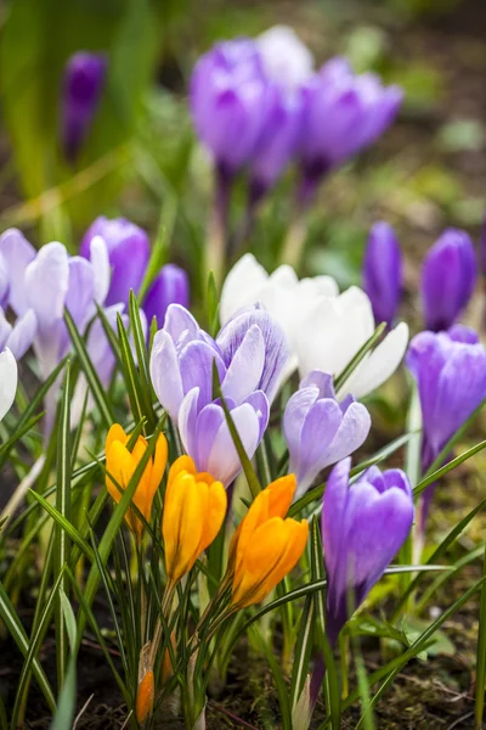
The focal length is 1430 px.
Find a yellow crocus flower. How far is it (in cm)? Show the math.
Position in the image: (266, 544)
Edges: (243, 607), (290, 475)
Size in pixels = √((290 - 243)² + (607 - 475)²) = 140 px
Actual size ≈ 3.9 cm
Depth = focal length · actual size / size in pixels = 1430 · 3.9 / 140 = 39.8 cm
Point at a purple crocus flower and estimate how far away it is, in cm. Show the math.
Position in the image: (361, 535)
Edges: (332, 643), (378, 470)
Size in pixels = √((378 - 332)² + (643 - 470)²) = 179 px
Actual size ≈ 5.0 cm
Depth = focal length · actual size / size in pixels = 1430 · 5.0 / 179 = 39.9 cm
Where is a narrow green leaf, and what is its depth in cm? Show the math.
Position in the image: (66, 515)
Edges: (58, 685), (68, 361)
Size in pixels = √((68 - 58)² + (685 - 361)²) = 324 px
Actual size ≈ 9.9 cm
Depth = focal length · actual size / size in pixels = 1430 · 9.9 / 324 = 43.7 cm
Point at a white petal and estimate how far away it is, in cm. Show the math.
Position in the image: (378, 364)
Edges: (340, 398), (407, 325)
Size in pixels = √((407 - 340)² + (398 - 325)²) = 99 px
Actual size ≈ 3.3 cm
Depth = focal length · actual size / size in pixels = 1430 · 3.3 / 99 = 47.7 cm
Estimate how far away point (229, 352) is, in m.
0.424
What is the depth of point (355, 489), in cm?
39.8
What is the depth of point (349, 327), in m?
0.467
